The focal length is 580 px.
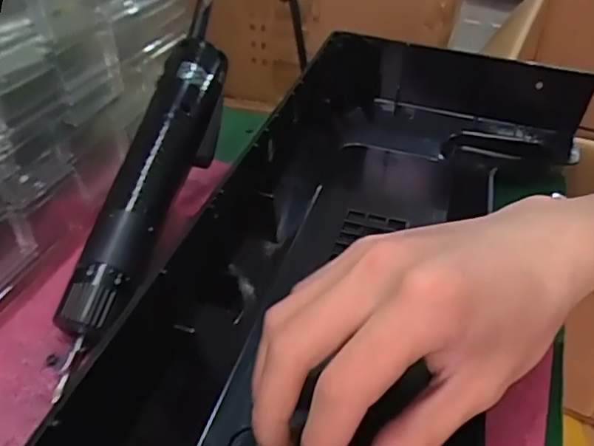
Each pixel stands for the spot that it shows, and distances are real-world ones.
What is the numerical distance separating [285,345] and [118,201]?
14.3 centimetres

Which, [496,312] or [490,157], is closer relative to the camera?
[496,312]

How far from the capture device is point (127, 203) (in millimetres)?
301

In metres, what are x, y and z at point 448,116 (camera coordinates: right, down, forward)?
(0.121, -0.085, 0.465)

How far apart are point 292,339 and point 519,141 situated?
317 mm

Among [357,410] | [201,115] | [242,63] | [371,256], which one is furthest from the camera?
[242,63]

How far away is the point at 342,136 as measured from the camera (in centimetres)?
44.2

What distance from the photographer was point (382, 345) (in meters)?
0.189

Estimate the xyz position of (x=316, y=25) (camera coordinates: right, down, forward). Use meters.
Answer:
(0.033, -0.328, 0.966)

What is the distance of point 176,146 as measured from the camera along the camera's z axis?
0.331 m

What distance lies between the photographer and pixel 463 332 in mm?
195

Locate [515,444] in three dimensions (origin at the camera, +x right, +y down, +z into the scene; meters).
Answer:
(0.094, 0.095, 0.251)

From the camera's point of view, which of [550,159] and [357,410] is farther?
[550,159]

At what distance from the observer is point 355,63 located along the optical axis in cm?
44.5

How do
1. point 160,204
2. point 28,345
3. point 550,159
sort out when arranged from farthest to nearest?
point 550,159
point 160,204
point 28,345

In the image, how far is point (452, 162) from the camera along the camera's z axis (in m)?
0.442

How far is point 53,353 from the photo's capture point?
281 millimetres

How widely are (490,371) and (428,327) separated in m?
0.040

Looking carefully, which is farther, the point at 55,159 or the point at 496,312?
the point at 55,159

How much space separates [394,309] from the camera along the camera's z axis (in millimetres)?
189

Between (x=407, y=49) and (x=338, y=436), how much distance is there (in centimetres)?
33.2
